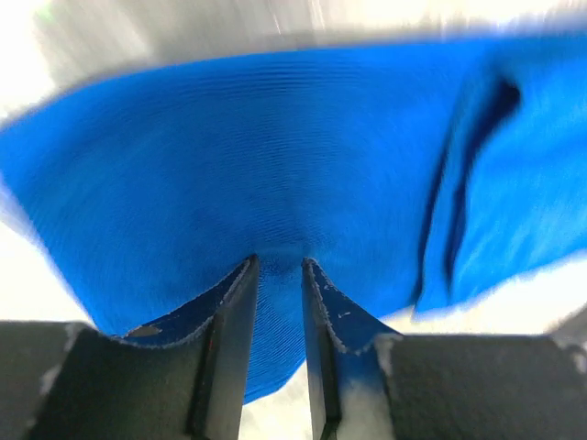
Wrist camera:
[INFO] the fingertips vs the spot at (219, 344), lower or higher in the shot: higher
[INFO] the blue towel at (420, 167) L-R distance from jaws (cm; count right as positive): 6.2
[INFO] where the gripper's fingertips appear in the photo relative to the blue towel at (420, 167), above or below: below
